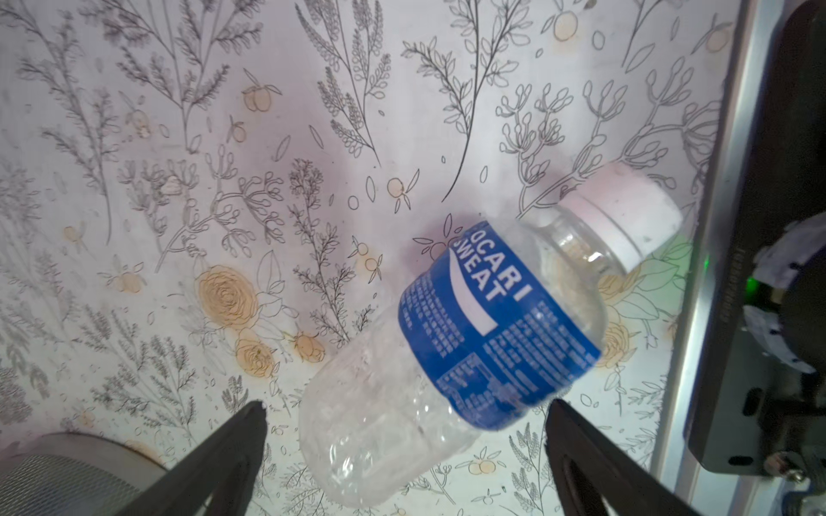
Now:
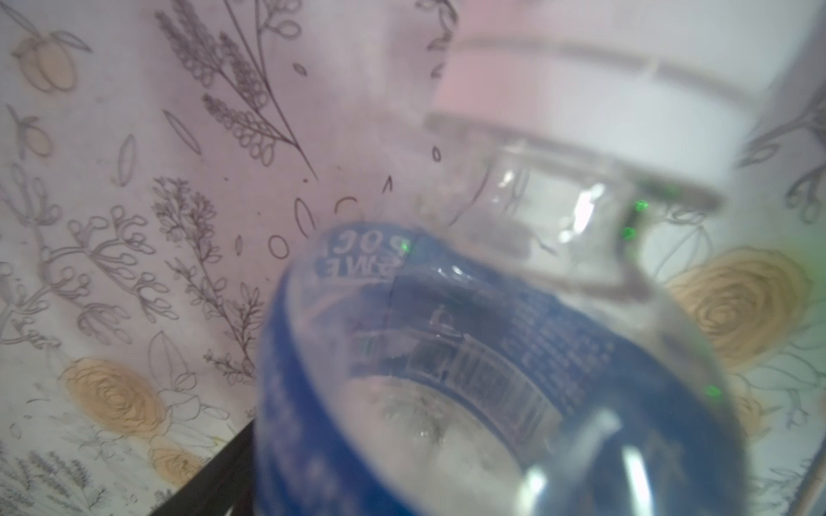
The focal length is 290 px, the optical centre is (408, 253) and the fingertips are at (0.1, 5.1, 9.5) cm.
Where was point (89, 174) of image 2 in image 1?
[260, 153]
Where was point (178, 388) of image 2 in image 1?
[271, 291]
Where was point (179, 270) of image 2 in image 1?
[293, 211]
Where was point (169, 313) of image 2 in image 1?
[280, 238]
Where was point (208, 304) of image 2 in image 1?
[305, 234]
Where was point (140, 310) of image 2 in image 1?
[263, 235]
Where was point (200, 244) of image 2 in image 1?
[310, 197]
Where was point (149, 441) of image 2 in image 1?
[239, 332]
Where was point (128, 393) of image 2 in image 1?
[237, 293]
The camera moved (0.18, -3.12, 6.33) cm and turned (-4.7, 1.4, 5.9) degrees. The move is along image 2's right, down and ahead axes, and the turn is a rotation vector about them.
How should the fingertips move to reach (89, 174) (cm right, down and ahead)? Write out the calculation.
Match in image 1: (260, 153)
Lens distortion: small
With the camera's turn undone = (260, 153) rotated by (4.7, -1.4, -5.9) degrees = (235, 141)
Shift in x = 235 - 89 = 146 px
Pixels from centre = 235 - 408 = -173 px
Depth = (focal length × move right - pixels from centre × move ahead) / shift = (290 × 0.18 - (-173) × 6.33) / 146 = (52.2 - (-1095.09)) / 146 = 1147.29 / 146 = 7.9 cm
Right of the camera ≈ -8.7 cm
Down from the camera ≈ -2.0 cm
Offset = (right, down, depth) - fingertips = (-8.7, -2.0, 7.9) - (0.1, 5.1, 9.5) = (-8.8, -7.1, -1.6) cm
Between the fingers? no
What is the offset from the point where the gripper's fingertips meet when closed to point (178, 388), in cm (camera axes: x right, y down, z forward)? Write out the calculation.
Match in image 1: (271, 291)
Lens distortion: small
With the camera's turn undone = (271, 291) rotated by (4.7, -1.4, -5.9) degrees = (267, 282)
Shift in y = 282 - 388 = -106 px
Pixels from centre = 282 - 253 = 29 px
Depth = (focal length × move down - pixels from centre × move ahead) / shift = (290 × (-3.12) - 29 × 6.33) / (-106) = (-904.8 - 183.57) / (-106) = -1088.37 / (-106) = 10.3 cm
Right of the camera ≈ -8.2 cm
Down from the camera ≈ 4.5 cm
Offset = (right, down, depth) - fingertips = (-8.2, 4.5, 10.3) - (0.1, 5.1, 9.5) = (-8.3, -0.6, 0.8) cm
Between the fingers? no
